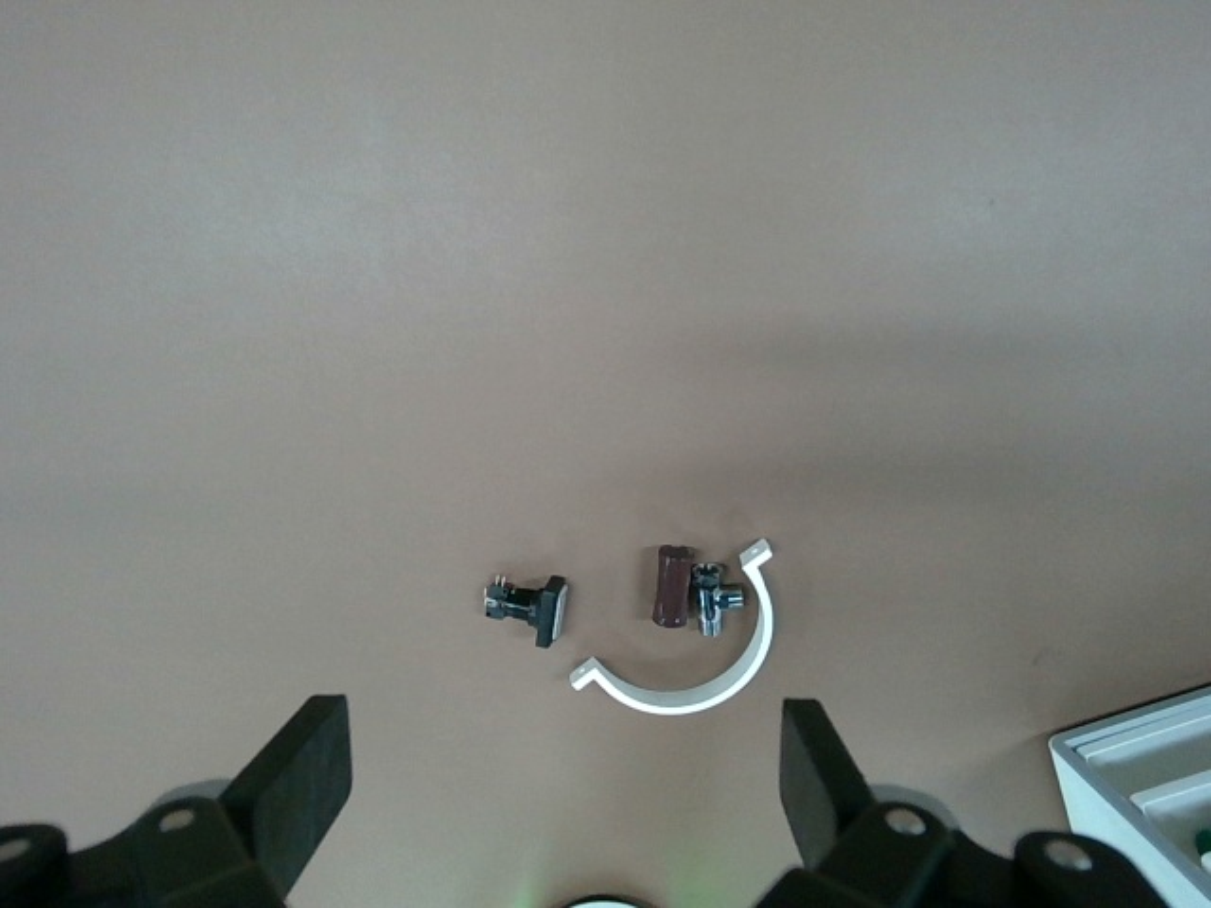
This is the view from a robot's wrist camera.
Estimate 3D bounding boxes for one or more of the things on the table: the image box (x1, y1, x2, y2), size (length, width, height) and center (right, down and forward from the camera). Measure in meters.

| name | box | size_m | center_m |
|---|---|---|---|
| brown cylindrical knob | [653, 545, 694, 628] | [0.063, 0.028, 0.027] | [0.054, 0.105, 0.591] |

